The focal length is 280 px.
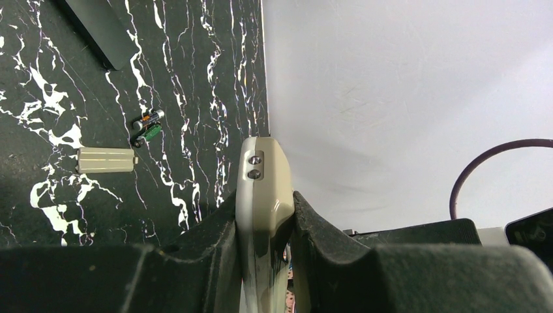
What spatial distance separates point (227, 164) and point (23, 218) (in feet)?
1.103

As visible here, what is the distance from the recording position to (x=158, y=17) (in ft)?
1.077

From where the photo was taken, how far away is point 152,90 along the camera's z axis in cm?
33.0

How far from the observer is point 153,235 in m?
0.353

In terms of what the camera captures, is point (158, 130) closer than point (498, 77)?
Yes

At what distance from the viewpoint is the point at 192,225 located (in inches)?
17.12

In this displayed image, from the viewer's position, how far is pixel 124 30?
27.3 cm

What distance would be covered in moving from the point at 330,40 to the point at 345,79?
0.098 m

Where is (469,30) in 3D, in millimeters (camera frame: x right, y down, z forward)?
(398, -259, 558)

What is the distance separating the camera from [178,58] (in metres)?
0.370

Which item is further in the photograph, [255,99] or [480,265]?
[255,99]

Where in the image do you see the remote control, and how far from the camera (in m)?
(262, 173), 0.107 m

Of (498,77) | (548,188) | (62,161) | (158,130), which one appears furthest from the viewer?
(548,188)

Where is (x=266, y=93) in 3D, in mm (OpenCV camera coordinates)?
(-12, -161, 695)

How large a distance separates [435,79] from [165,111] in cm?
56.9

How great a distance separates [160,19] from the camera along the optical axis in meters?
0.332

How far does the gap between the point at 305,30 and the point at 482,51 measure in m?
0.374

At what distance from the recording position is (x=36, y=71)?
0.214 metres
